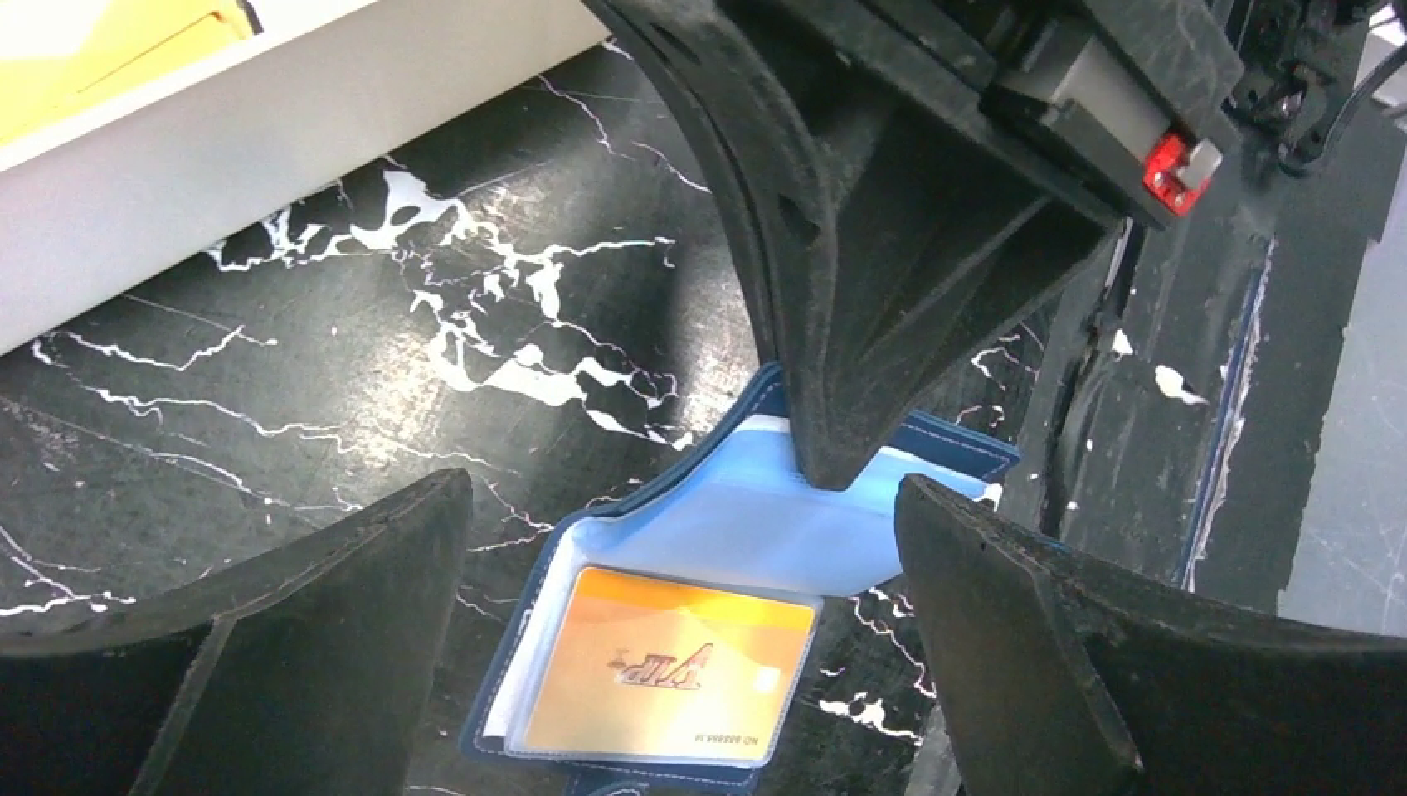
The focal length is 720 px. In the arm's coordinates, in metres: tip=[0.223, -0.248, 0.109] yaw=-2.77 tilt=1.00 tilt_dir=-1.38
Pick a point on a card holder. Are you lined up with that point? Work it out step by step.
Card holder: pixel (725, 526)
Going straight down, the gripper lands at: (662, 489)
Error right in the picture ≈ 0.017 m
Error up in the picture ≈ -0.009 m
Picture right, in the arm's axes = (cos(yaw), sin(yaw)) = (cos(-2.77), sin(-2.77)) = (-0.932, -0.363)
Picture up, in the arm's axes = (-sin(yaw), cos(yaw)) = (0.363, -0.932)
Move = error right × picture right + error up × picture up = 0.017 × (-0.932, -0.363) + (-0.009) × (0.363, -0.932) = (-0.019, 0.002) m
Goal = tip + move = (0.223, -0.248) + (-0.019, 0.002) = (0.204, -0.246) m
Length of the move = √((-0.019)² + 0.002²) = 0.019 m
Lined up (within 0.02 m)? 0.019 < 0.02, so yes
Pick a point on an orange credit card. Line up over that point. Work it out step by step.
Orange credit card: pixel (676, 655)
Going straight down, the gripper lands at: (662, 489)
Error right in the picture ≈ 0.015 m
Error up in the picture ≈ -0.048 m
Picture right, in the arm's axes = (cos(yaw), sin(yaw)) = (cos(-2.77), sin(-2.77)) = (-0.932, -0.363)
Picture up, in the arm's axes = (-sin(yaw), cos(yaw)) = (0.363, -0.932)
Move = error right × picture right + error up × picture up = 0.015 × (-0.932, -0.363) + (-0.048) × (0.363, -0.932) = (-0.031, 0.039) m
Goal = tip + move = (0.223, -0.248) + (-0.031, 0.039) = (0.192, -0.209) m
Length of the move = √((-0.031)² + 0.039²) = 0.050 m
Lined up already (within 0.02 m)? 0.050 ≥ 0.02, so no
